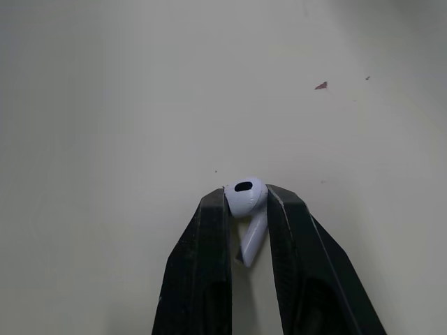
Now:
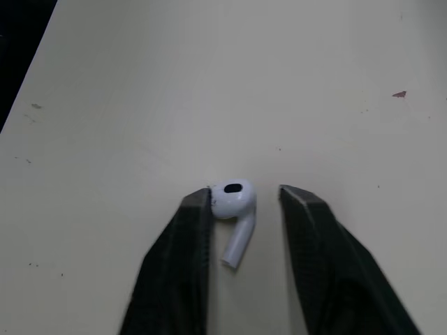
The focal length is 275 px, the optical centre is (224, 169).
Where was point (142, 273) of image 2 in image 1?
on the gripper
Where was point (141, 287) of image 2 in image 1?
on the gripper
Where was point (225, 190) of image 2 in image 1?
moved
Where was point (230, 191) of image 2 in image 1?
moved
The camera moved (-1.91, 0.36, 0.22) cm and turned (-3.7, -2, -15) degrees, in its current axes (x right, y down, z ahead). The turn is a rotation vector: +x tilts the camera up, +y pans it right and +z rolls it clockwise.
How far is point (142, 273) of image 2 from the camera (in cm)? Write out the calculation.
In image 1: it moves with the camera, so can't triangulate
Depth ~ 6.5 cm
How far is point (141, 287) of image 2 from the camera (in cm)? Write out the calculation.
In image 1: it moves with the camera, so can't triangulate
Depth ~ 6.2 cm
